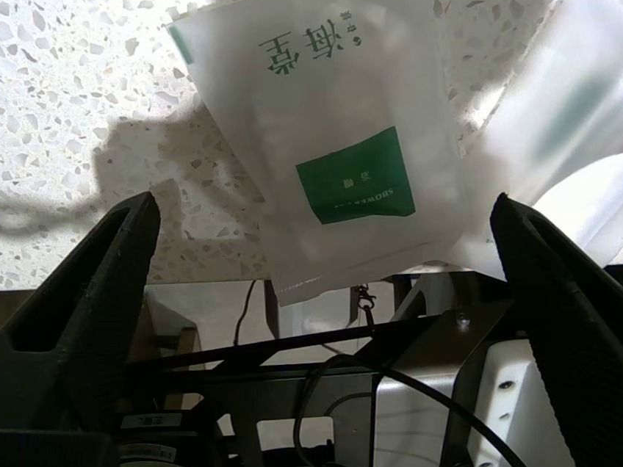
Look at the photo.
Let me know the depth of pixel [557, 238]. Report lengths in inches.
About 4.5 in.
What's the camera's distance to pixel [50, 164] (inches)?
About 5.8 in.
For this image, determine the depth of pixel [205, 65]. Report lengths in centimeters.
About 13.6 cm.
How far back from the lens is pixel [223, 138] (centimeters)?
About 14.9 cm.
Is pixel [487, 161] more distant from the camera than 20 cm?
No.
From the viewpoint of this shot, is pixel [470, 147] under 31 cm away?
Yes.
